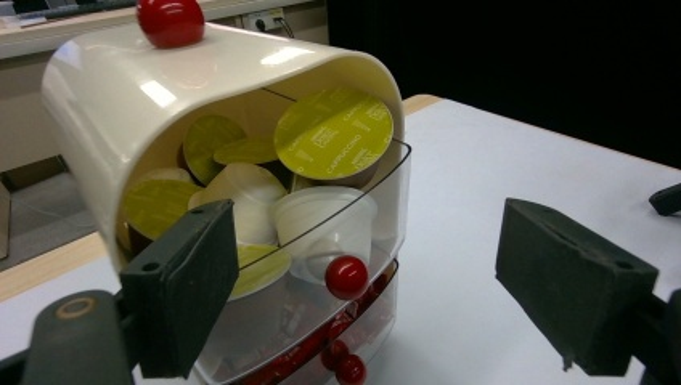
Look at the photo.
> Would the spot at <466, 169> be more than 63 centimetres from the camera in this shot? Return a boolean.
False
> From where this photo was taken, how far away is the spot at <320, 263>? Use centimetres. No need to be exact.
14 centimetres
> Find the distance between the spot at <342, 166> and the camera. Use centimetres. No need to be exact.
14 centimetres
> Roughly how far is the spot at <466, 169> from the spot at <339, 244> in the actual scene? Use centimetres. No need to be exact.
34 centimetres
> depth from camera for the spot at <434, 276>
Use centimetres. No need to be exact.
30 centimetres
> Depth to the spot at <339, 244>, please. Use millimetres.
140 millimetres
